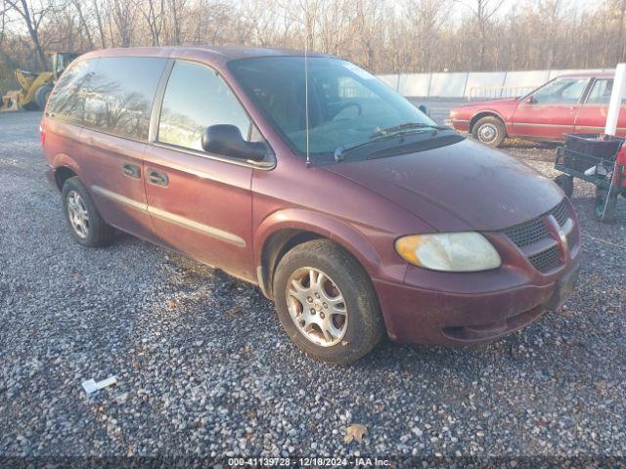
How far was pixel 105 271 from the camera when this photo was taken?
165 inches

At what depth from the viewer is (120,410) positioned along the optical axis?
251cm

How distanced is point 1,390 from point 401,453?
2220mm

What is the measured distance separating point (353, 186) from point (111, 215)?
2.58 meters

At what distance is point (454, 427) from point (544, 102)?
8.82 meters

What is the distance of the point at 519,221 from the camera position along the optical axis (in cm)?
253

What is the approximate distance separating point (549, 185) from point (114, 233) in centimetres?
389

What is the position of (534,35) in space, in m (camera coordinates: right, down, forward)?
(15.64, -14.05, 33.47)

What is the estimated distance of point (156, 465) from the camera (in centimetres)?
218

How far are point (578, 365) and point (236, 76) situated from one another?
2813 mm

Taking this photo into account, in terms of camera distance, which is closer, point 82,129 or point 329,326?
point 329,326

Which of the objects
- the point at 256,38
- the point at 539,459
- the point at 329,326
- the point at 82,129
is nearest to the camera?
the point at 539,459

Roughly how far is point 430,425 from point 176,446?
1.26 meters

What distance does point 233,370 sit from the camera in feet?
9.22

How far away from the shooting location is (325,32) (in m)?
9.76

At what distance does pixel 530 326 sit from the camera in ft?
10.4

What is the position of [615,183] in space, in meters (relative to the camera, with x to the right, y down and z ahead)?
(3.30, -0.56, 5.16)

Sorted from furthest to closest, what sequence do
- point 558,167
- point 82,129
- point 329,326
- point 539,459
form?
point 558,167 > point 82,129 > point 329,326 > point 539,459

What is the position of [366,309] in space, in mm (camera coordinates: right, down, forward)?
(289, 406, 2570)

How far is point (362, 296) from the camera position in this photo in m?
2.55

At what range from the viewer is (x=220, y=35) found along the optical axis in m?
26.8

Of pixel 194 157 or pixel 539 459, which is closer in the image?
pixel 539 459

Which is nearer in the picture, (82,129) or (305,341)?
(305,341)
